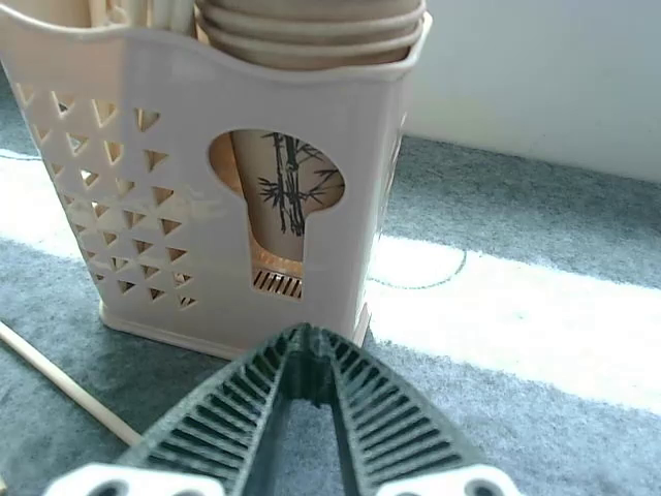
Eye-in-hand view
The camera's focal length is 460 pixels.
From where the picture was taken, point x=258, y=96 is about 140 millimetres away.
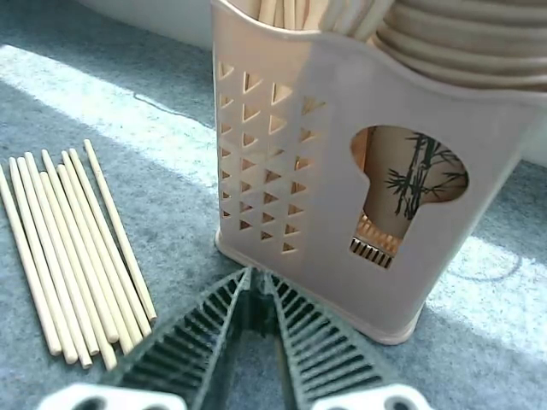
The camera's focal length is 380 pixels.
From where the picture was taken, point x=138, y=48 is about 500 millimetres away.
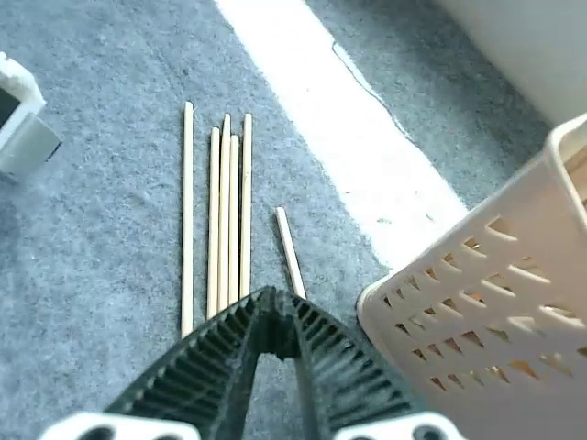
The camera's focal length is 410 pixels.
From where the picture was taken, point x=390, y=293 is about 218 millimetres away.
